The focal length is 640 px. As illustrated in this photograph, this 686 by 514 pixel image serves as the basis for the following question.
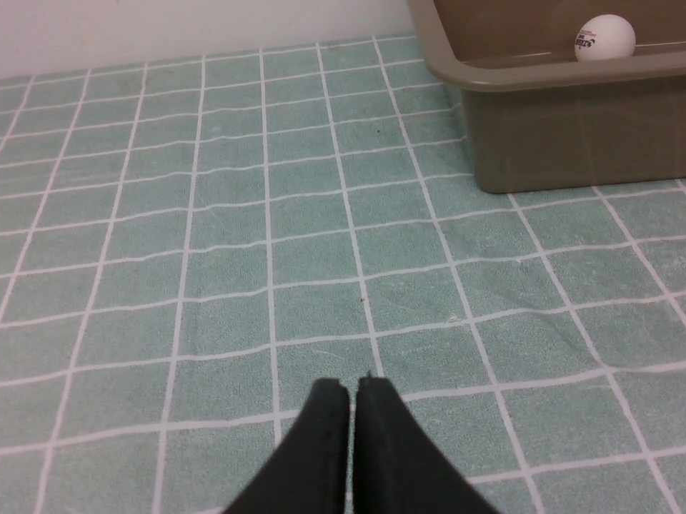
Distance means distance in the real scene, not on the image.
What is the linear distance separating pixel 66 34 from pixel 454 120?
321 millimetres

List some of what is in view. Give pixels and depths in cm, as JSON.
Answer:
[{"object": "bin", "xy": [599, 135], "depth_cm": 34.6}]

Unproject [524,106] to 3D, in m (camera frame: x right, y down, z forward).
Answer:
(0.091, -0.076, 0.327)

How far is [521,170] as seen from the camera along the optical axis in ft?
1.186

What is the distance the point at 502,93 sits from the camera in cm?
32.1

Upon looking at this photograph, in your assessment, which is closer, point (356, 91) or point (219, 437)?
point (219, 437)

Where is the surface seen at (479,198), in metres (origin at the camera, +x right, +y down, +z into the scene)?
(0.079, -0.034, 0.374)

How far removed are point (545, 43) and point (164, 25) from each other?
0.299 metres

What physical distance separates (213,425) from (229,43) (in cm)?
36.7

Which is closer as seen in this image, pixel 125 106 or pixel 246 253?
pixel 246 253

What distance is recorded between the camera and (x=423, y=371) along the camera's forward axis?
0.285 m

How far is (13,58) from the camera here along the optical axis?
1.735ft

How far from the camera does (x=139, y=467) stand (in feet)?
0.850

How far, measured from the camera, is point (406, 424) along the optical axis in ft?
0.314

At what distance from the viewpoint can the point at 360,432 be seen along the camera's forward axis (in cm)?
9.9

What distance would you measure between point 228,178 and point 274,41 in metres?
0.187

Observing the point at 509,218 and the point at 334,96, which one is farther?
the point at 334,96

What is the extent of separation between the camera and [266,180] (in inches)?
15.82
